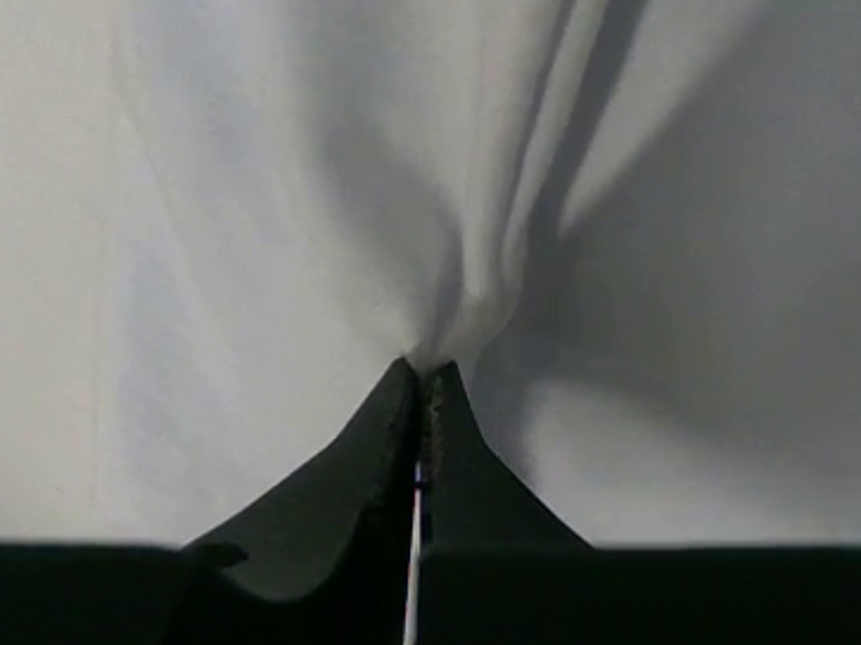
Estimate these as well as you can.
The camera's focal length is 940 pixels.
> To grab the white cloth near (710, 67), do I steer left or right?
right
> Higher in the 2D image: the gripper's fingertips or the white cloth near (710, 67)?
the white cloth near (710, 67)
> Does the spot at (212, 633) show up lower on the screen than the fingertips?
yes
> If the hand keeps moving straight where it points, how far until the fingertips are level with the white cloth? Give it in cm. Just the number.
0.7
